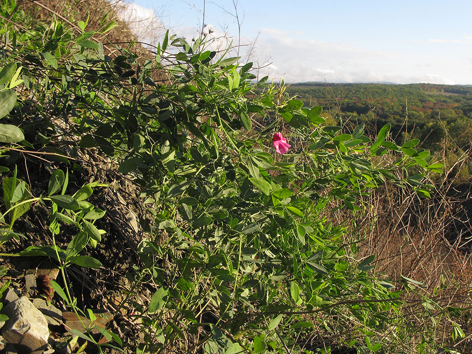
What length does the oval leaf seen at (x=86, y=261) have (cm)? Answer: 4.8
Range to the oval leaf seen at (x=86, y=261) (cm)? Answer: 68.4
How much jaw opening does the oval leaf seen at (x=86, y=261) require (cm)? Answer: 1.7
